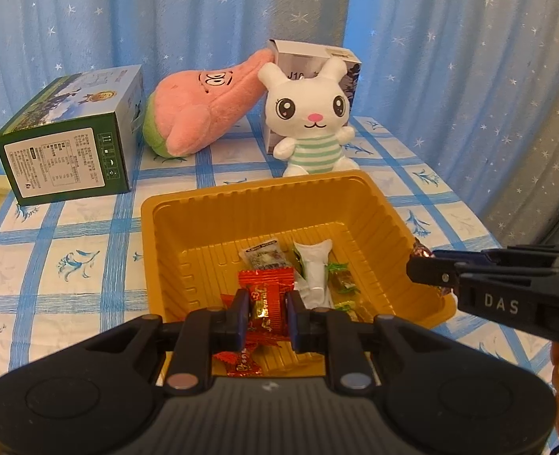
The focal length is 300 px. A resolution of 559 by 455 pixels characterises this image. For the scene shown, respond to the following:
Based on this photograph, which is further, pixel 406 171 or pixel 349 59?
pixel 406 171

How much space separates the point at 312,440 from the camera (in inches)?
1.71

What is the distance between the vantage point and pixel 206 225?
1.045ft

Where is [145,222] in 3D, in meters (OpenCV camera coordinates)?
(-0.128, -0.005, 0.263)

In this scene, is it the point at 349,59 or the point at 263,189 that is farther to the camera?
the point at 349,59

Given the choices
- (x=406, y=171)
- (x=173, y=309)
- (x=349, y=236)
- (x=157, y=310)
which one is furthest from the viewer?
(x=406, y=171)

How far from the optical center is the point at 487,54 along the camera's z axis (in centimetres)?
50.4

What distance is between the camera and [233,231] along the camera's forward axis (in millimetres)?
337

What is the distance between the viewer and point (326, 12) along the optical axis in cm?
48.4

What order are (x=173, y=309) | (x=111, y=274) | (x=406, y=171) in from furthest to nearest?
(x=406, y=171)
(x=111, y=274)
(x=173, y=309)

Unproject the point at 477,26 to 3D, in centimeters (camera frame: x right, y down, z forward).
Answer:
(49.2, -48.9, 47.3)

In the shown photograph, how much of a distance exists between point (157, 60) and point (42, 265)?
526mm

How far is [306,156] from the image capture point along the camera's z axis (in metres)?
0.404

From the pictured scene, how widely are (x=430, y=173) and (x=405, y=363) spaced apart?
55.6cm

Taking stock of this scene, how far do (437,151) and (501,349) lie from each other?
2.005 feet

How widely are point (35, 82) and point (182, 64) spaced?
46.4cm

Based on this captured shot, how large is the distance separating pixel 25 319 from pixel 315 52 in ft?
1.730

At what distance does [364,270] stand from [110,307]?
29.1 centimetres

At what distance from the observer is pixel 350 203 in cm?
37.2

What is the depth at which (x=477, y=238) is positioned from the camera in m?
0.415

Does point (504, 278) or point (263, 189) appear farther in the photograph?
point (263, 189)

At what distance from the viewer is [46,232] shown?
30.9cm

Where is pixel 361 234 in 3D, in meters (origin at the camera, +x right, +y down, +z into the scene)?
(0.102, 0.008, 0.361)
